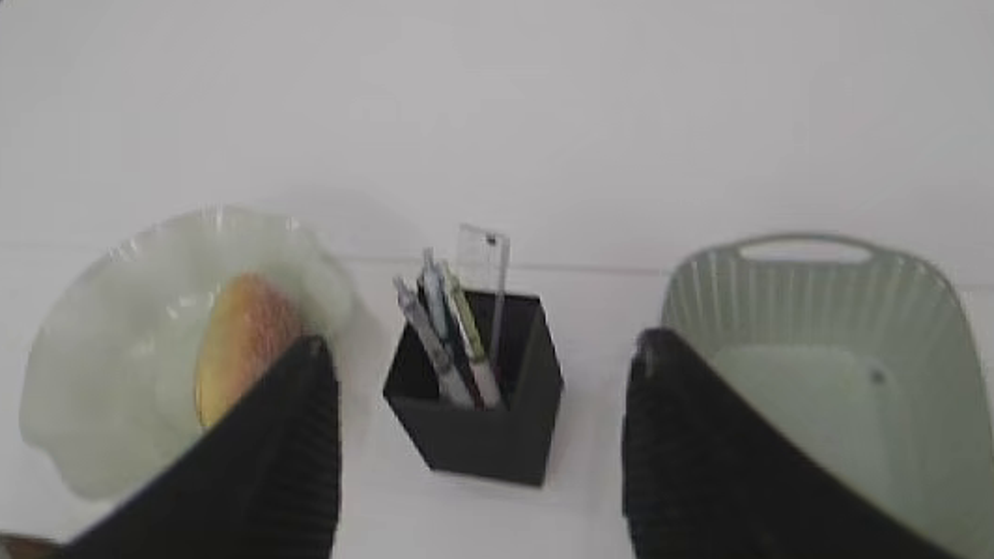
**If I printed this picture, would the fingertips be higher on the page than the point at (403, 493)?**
Yes

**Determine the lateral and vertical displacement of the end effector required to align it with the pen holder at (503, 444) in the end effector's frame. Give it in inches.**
right: 0.8, down: 10.7

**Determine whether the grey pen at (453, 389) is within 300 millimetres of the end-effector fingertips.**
No

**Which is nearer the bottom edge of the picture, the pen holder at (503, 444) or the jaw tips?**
The pen holder at (503, 444)

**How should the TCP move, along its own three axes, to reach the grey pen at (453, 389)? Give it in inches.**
left: 0.3, down: 10.1, forward: 12.6

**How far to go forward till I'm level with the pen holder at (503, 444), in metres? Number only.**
0.295

